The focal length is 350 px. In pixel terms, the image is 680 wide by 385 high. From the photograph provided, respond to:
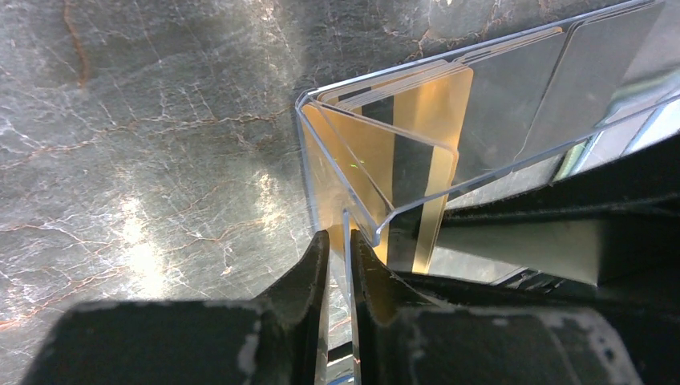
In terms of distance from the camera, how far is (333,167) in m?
0.139

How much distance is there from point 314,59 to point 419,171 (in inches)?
2.87

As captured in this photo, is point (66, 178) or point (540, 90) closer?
point (66, 178)

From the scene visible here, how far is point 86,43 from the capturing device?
8.6cm

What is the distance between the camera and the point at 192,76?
0.102 m

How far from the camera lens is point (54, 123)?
0.095 m

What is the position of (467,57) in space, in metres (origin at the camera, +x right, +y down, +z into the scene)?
(0.050, -0.057, 0.144)

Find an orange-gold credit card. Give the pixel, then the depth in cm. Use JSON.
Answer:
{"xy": [437, 112], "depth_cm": 15.1}

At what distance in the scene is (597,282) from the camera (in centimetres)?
12.5

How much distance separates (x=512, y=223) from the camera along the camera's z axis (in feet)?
0.352

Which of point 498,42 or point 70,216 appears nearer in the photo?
point 70,216

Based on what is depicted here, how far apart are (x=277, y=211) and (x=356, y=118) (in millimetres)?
57

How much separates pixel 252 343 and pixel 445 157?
5.97 inches

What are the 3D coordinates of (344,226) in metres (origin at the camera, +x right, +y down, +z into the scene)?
(-0.001, 0.015, 0.165)

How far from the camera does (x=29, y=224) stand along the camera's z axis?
111mm

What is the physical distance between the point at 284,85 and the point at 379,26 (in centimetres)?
3.8

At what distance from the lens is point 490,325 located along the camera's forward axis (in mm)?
32

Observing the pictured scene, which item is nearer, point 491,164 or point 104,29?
point 104,29
